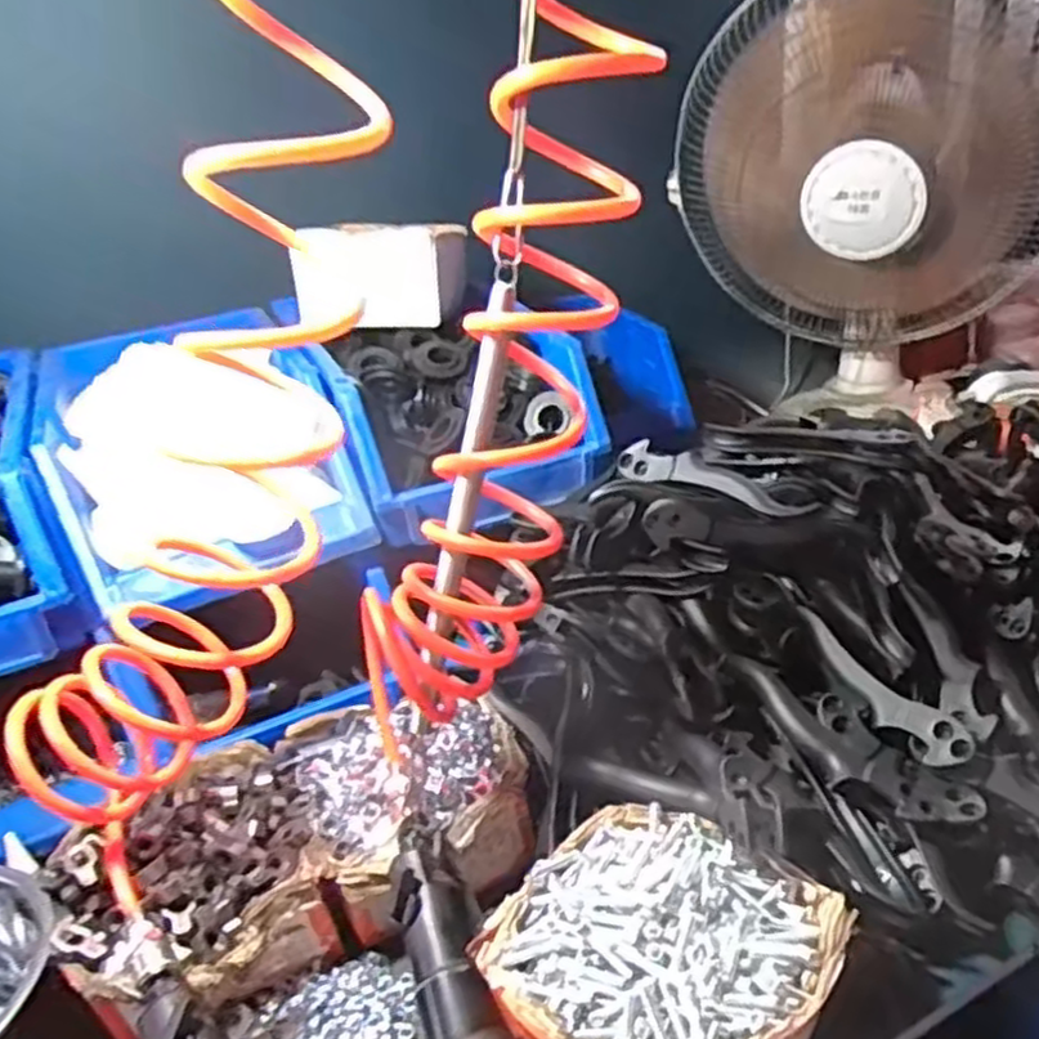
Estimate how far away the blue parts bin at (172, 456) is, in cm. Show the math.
Edge pixels: (50, 499), (339, 410)
True span ≈ 24.7 cm
Span in pixels = sqrt((339 - 50)^2 + (499 - 410)^2) = 302 px
Focal length ≈ 870 px
Distance from the camera = focal length * true span / span in pixels = 870 * 24.7 / 302 = 71.2 cm
